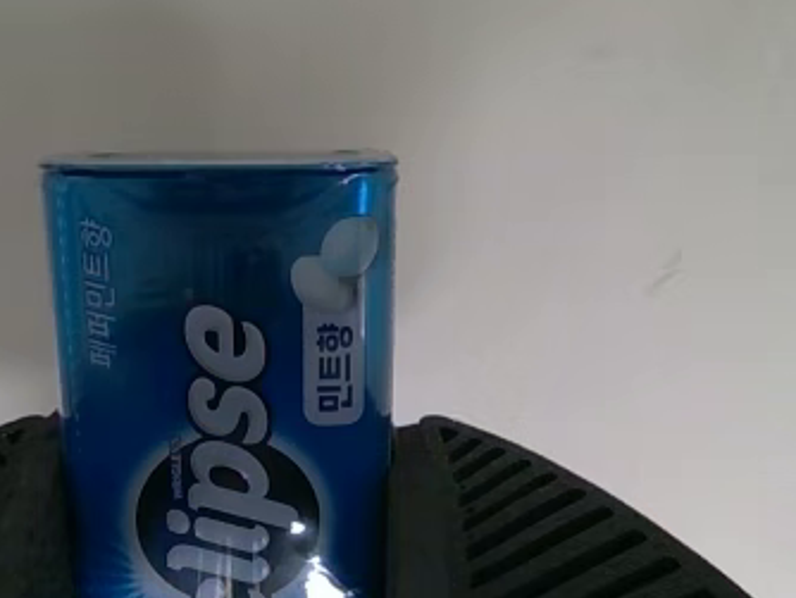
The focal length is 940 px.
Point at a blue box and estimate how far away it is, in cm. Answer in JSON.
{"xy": [222, 282], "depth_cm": 9.9}
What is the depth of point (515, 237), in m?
0.173
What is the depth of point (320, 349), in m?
0.102
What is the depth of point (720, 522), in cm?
19.5
